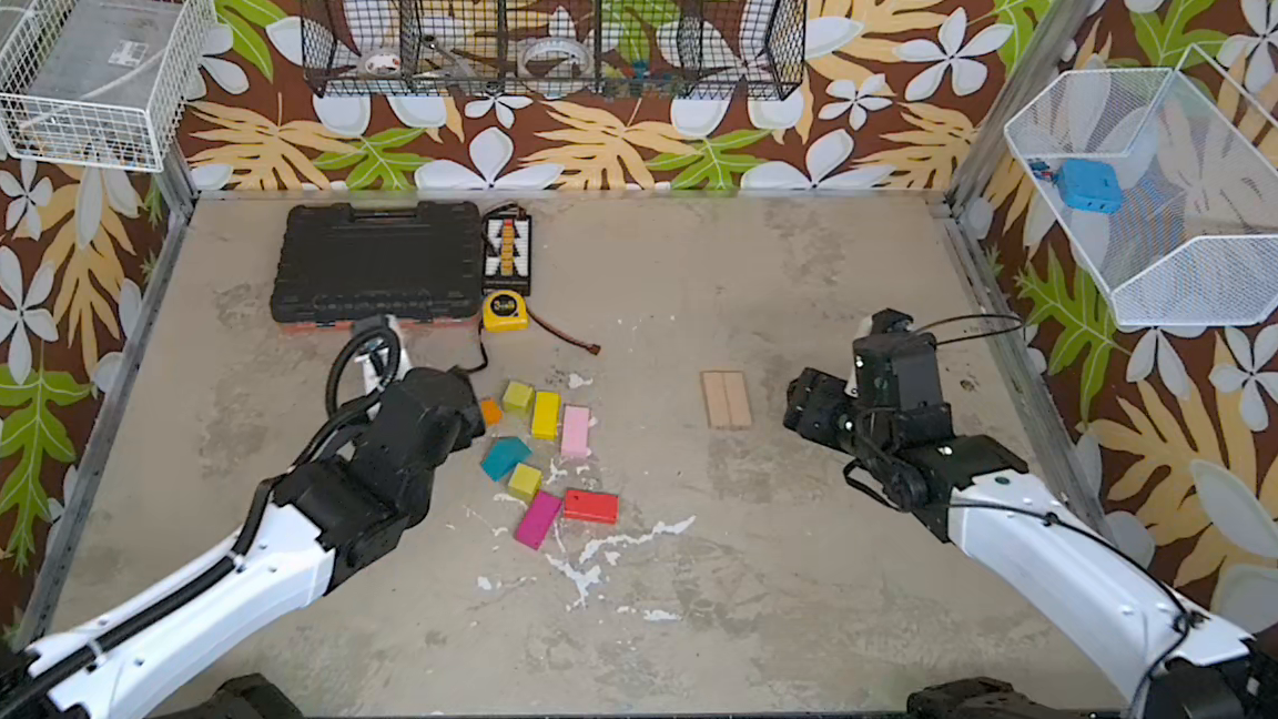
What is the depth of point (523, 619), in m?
0.849
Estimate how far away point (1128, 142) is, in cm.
90.9
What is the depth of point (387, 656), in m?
0.824
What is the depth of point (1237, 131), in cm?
76.4
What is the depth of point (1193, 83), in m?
0.818
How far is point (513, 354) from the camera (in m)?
1.052
